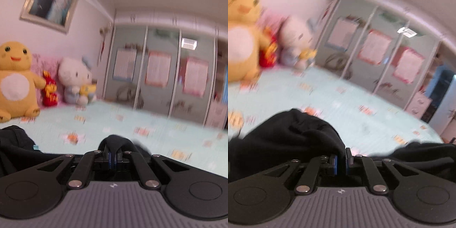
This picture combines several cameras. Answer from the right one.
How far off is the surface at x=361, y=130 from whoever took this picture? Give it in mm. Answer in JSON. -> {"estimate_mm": 686}
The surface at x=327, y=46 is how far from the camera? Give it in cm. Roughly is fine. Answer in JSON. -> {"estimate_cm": 221}
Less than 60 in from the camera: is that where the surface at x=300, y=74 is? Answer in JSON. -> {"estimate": true}
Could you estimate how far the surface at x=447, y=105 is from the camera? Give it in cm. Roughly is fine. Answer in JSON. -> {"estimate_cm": 231}
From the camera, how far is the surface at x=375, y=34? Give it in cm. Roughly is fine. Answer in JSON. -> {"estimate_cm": 197}
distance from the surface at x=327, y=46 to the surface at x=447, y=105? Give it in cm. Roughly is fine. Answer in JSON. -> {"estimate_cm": 294}
